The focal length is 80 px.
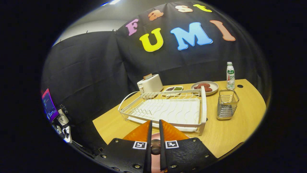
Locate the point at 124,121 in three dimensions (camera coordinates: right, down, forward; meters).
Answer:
(-0.186, 0.214, 0.401)

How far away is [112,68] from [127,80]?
32.0 cm

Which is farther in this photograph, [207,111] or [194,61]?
[194,61]

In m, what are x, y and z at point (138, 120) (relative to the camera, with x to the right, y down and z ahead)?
(-0.087, 0.175, 0.358)

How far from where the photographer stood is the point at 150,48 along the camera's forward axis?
77.0 cm

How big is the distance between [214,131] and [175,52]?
29.26 inches

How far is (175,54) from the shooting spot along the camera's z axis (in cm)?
66.8

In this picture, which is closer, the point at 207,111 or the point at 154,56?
the point at 207,111

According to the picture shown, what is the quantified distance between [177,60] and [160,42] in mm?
293

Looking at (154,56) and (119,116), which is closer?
(119,116)

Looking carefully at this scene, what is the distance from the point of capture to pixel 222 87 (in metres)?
0.450

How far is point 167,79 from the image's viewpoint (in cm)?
83.9

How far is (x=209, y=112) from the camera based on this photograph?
0.920 ft

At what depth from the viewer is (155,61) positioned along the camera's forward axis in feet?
2.654

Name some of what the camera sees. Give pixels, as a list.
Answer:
- pink strip (155, 137)
- table (240, 129)

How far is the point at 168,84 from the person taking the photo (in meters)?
0.855

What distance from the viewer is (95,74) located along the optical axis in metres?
0.743

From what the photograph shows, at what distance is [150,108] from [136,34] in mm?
1013
